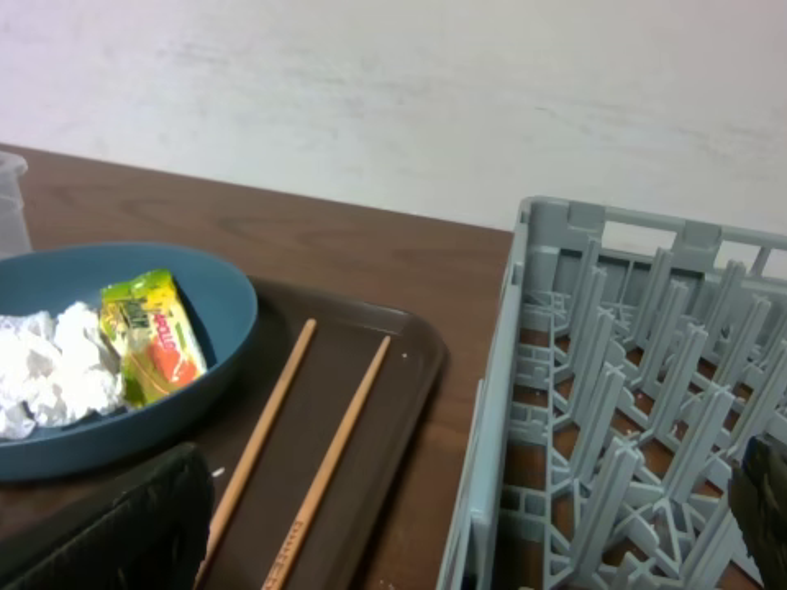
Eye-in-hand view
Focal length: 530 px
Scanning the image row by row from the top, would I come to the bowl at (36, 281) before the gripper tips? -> Yes.
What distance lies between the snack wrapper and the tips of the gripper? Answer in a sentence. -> From the end effector fingertips to the snack wrapper it is 32.6cm.
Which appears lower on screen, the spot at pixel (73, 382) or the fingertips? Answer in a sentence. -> The fingertips are lower in the picture.
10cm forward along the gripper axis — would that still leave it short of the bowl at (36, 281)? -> Yes.
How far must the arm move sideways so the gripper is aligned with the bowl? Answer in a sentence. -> The lateral shift required before the jaws line up with the bowl is 29.5cm to the left.
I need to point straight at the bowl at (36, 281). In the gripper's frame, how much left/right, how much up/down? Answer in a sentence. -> In the gripper frame, pointing the fingers straight at the bowl at (36, 281) calls for a shift of 29.5cm to the left and 7.2cm down.
